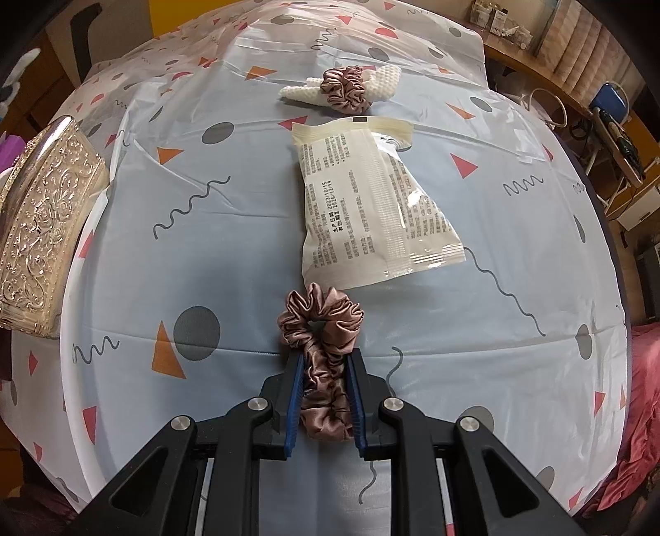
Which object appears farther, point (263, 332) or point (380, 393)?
point (263, 332)

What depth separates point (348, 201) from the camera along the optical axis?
12.1 cm

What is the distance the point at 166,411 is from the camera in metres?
0.115

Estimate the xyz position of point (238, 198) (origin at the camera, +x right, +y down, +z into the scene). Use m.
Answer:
(-0.059, -0.062, 0.160)

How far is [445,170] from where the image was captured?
16.9 centimetres

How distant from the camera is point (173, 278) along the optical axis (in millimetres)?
142

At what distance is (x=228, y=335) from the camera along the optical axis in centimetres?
13.1

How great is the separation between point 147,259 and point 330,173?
13.5 cm

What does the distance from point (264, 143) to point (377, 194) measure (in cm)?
11.8

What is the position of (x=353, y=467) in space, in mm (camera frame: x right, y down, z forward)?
(15, 95, 108)

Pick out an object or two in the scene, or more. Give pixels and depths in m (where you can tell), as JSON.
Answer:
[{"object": "cream sealed packet", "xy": [371, 198], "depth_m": 0.118}, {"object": "tablecloth", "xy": [454, 330], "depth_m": 0.132}, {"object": "ornate golden box", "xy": [45, 215]}, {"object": "pink-brown satin scrunchie", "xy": [322, 330], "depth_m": 0.119}, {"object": "white waffle cloth", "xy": [386, 81], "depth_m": 0.149}]

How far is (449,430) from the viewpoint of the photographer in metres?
0.066

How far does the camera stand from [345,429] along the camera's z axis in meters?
0.103

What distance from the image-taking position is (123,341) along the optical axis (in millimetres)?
127

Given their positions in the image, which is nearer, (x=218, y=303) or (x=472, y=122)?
(x=218, y=303)

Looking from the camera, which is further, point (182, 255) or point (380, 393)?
point (182, 255)

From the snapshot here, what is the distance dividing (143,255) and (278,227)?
0.102 metres

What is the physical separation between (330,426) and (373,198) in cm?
11.0
